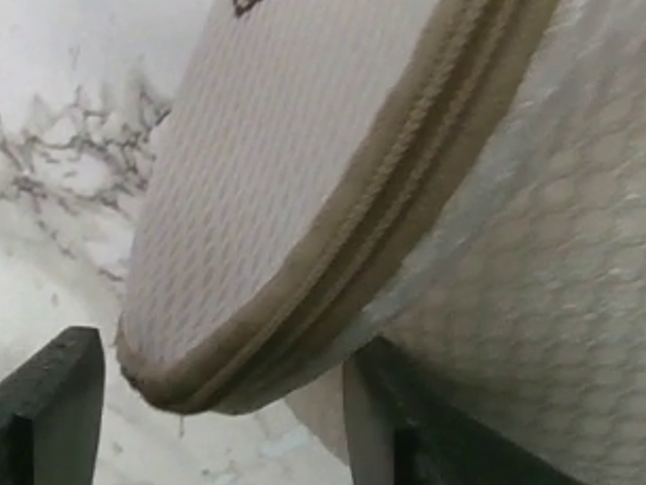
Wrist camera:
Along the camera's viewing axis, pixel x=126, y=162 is 26.5cm out.
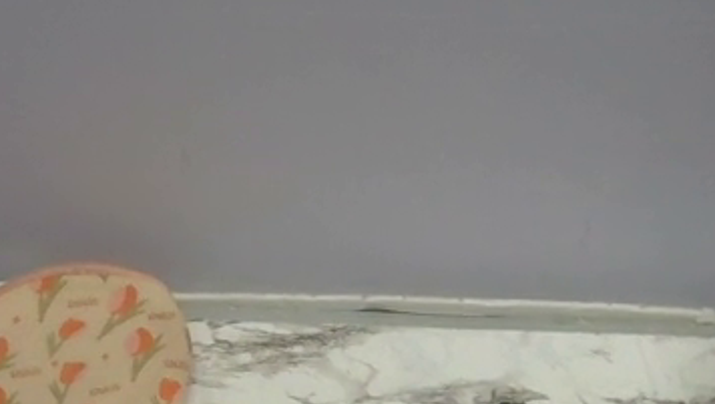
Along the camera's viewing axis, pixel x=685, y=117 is 62.8cm out.
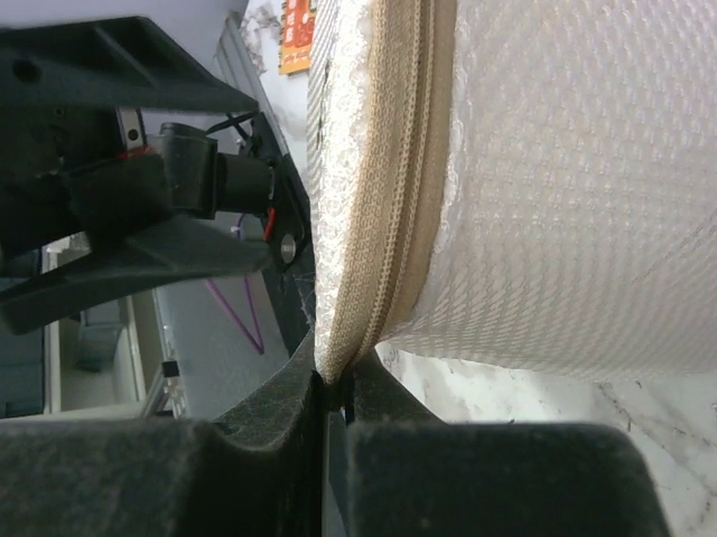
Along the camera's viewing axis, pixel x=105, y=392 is 215.0cm out.
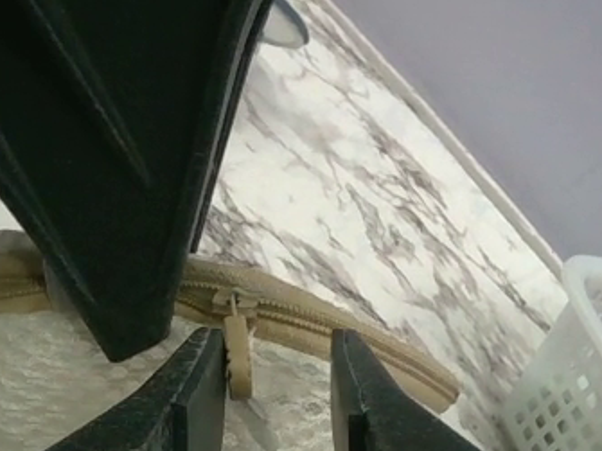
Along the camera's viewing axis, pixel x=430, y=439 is 9.0cm out.
